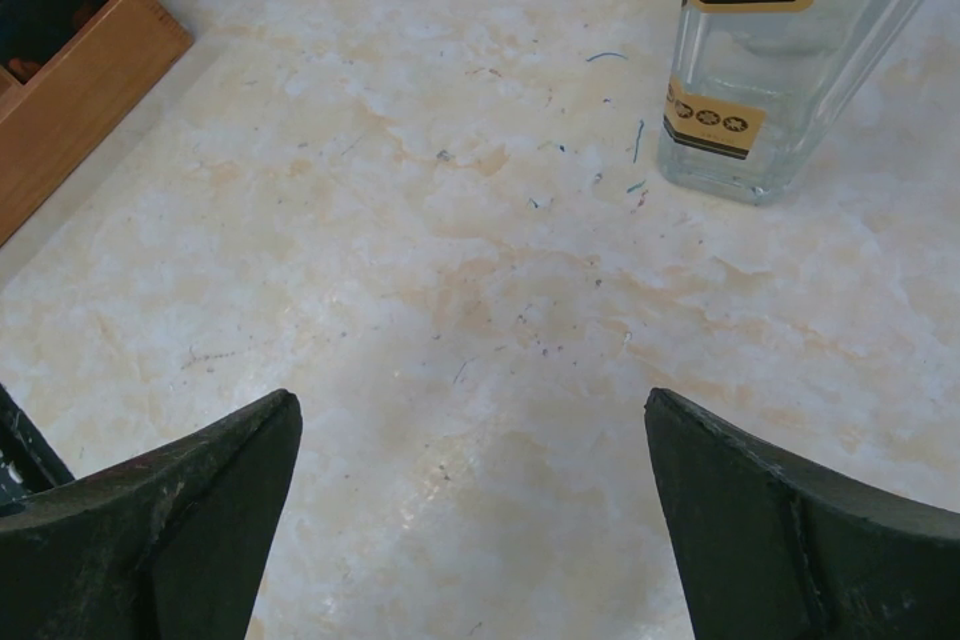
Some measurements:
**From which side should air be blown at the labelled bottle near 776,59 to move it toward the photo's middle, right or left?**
Right.

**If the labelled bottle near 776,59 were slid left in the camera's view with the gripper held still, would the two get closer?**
Yes.

